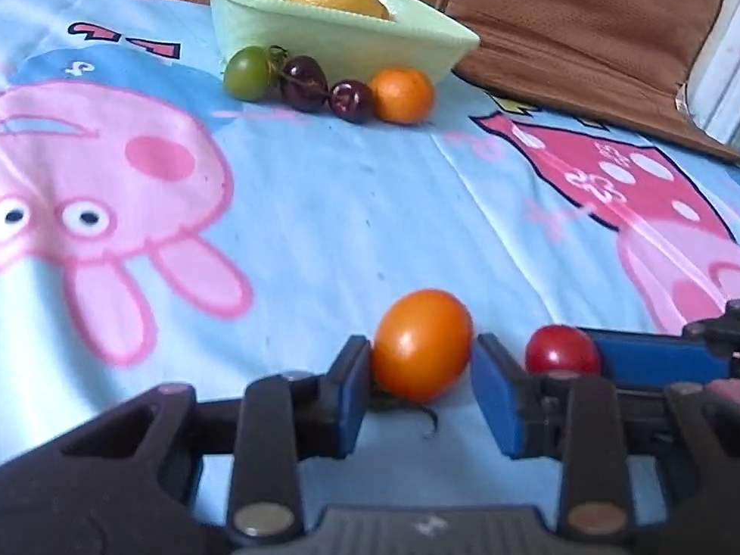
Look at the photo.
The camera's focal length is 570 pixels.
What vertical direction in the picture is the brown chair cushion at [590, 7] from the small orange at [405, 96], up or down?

Up

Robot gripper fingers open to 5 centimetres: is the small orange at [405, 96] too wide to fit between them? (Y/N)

N

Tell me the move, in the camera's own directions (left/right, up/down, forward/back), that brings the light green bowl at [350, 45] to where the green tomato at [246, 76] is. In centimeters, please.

5.1 centimetres to the left, 2.3 centimetres down, 2.9 centimetres back

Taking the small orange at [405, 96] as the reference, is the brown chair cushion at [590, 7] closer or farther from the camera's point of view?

Farther

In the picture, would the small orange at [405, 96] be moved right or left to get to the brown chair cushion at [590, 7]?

Right

